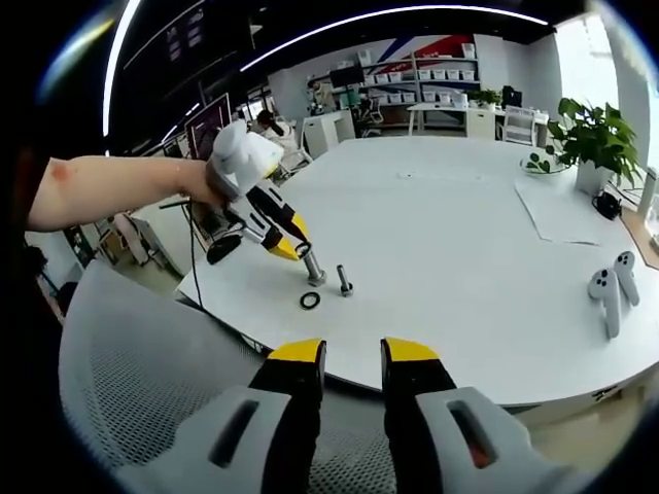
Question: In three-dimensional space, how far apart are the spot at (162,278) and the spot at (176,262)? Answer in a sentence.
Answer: The distance from the spot at (162,278) to the spot at (176,262) is 0.78 m.

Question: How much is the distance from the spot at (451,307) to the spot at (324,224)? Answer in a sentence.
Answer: The Euclidean distance from the spot at (451,307) to the spot at (324,224) measures 0.34 m.

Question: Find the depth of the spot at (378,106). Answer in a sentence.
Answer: The camera sees the spot at (378,106) at a depth of 4.72 m.

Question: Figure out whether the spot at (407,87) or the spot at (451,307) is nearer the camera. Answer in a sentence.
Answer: Of the spot at (451,307) and the spot at (407,87), the lower depth value goes to the spot at (451,307).

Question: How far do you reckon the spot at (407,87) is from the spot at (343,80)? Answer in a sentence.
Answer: The direct distance between the spot at (407,87) and the spot at (343,80) works out to 1.93 m.

